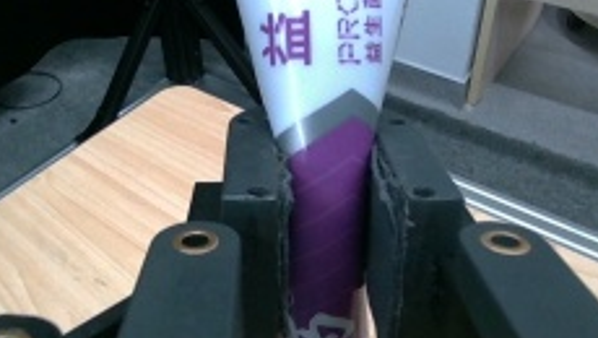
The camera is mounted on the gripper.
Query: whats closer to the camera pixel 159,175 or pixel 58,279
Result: pixel 58,279
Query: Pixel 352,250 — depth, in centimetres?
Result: 9 cm
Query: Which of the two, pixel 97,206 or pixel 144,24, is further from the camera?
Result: pixel 144,24
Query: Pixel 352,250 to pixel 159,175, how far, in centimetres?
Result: 40 cm
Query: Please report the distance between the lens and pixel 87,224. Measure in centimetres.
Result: 43 cm
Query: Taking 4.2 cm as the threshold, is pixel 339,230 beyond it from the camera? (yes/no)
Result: yes
